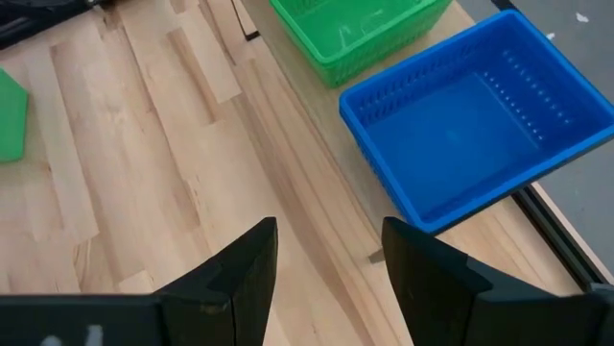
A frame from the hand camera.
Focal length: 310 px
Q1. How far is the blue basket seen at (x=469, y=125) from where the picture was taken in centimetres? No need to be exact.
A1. Around 27 centimetres

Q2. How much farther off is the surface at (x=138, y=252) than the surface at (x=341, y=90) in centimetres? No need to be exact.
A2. Around 12 centimetres

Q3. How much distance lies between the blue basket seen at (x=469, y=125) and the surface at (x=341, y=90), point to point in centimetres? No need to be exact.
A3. Around 12 centimetres

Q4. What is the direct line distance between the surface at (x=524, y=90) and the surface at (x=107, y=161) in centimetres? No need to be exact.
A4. Around 53 centimetres

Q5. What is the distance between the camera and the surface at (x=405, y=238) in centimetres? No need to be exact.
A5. Around 9 centimetres

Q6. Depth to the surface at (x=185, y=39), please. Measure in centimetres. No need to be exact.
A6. Around 53 centimetres

